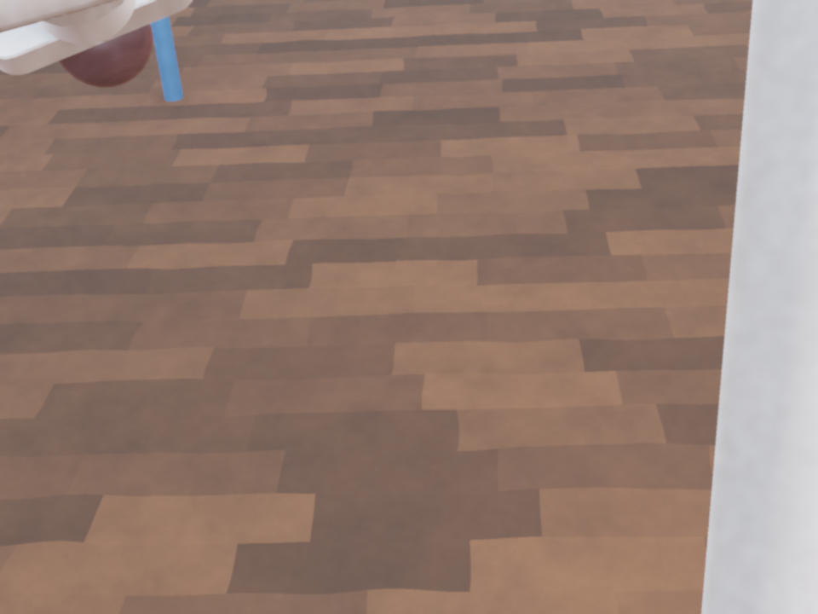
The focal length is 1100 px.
### Tell me: pixel (705, 582) or pixel (496, 20), which is nearer the camera?
pixel (705, 582)

### Tell me: pixel (763, 20) or pixel (31, 362), which is nearer the camera?
pixel (763, 20)

### Tell me: pixel (727, 414) or pixel (417, 267), which is nearer the camera?
pixel (727, 414)

### Estimate depth: pixel (738, 105).
152.4 centimetres

### Give the 3D distance separating pixel (417, 267) and pixel (31, 362).
41.2 centimetres

